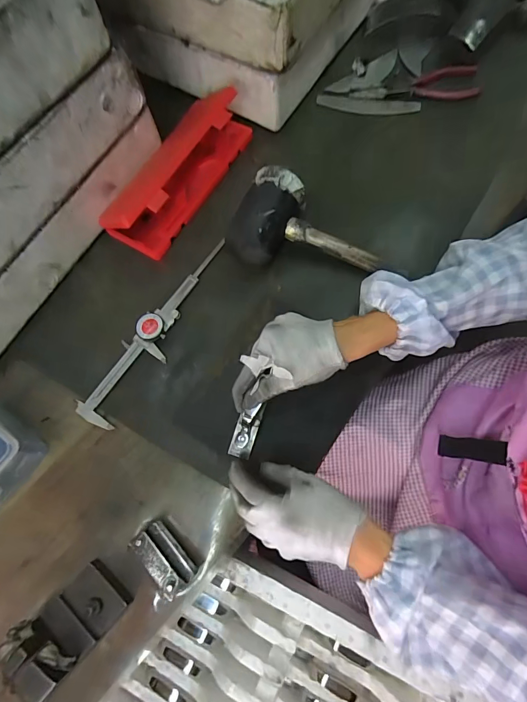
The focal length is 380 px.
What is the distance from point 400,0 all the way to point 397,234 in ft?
1.289

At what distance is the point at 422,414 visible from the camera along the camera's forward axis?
48.1cm

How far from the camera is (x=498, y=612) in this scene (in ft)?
0.949

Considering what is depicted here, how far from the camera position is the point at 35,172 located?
41.4 centimetres

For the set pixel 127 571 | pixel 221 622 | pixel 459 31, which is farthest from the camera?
pixel 459 31

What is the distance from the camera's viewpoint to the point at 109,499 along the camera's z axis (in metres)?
0.449

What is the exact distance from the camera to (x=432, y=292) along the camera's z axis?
0.373 meters

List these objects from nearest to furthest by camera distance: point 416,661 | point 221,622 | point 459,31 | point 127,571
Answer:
point 416,661 → point 127,571 → point 221,622 → point 459,31

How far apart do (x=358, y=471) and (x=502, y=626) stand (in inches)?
9.42

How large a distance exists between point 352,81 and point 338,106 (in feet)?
0.185

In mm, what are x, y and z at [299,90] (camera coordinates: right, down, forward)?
(53, -388, 563)

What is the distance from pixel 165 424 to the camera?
0.470 m

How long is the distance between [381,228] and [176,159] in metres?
0.317

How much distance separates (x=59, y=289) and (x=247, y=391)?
0.346m

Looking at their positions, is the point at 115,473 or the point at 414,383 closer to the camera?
the point at 115,473

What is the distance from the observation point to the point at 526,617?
11.32 inches

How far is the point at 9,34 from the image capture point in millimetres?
327

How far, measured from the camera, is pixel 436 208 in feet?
1.874

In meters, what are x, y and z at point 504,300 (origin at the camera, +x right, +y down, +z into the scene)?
(0.229, -0.048, 0.361)

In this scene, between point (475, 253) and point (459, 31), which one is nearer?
point (475, 253)

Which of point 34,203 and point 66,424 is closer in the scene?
point 34,203

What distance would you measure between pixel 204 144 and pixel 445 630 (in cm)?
65.3

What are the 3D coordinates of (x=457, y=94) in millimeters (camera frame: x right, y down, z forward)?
(300, -397, 590)
